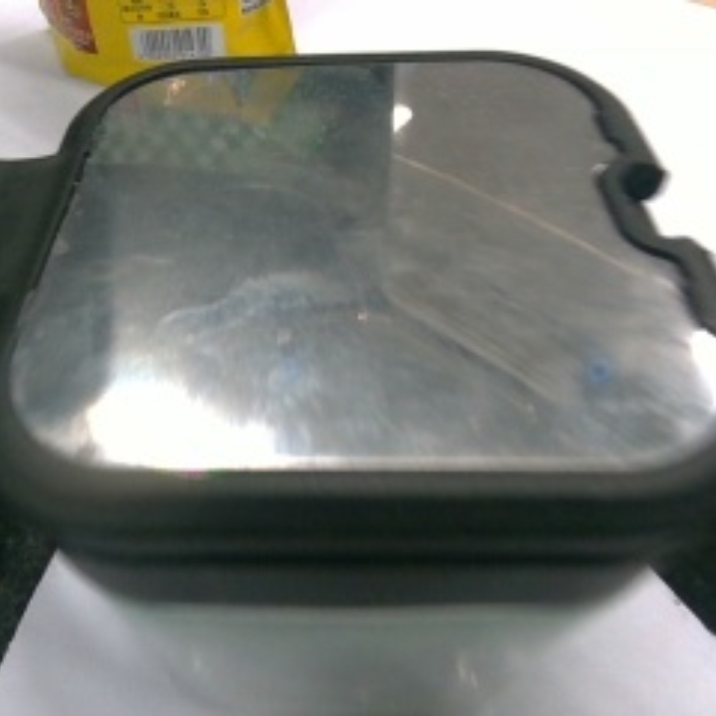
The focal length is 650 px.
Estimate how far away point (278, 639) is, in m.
0.129
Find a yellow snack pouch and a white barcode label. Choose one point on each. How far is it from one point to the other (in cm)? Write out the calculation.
Yellow snack pouch: at (117, 37), depth ≈ 23.8 cm
White barcode label: at (192, 40), depth ≈ 23.4 cm
Gap across the image ≈ 2.8 cm
Depth gap = 23.8 − 23.4 = 0.4 cm
Straight-line distance = √(gap across the image² + depth gap²) = √(2.8² + 0.4²) = 2.8 cm
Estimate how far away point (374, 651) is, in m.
0.127
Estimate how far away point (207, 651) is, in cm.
12.8
